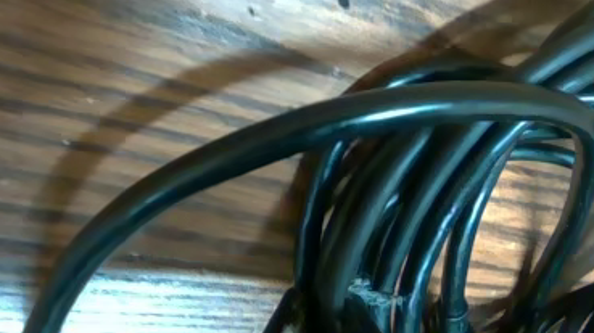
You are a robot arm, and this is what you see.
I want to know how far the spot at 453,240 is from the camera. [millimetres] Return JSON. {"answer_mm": 101}
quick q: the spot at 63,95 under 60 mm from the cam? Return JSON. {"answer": false}
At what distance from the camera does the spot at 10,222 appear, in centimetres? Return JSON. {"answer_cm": 8.2}
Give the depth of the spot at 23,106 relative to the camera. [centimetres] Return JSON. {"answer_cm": 7.5}
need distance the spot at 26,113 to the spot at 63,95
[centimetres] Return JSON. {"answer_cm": 0.6}
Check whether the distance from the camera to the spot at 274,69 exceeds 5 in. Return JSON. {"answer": false}
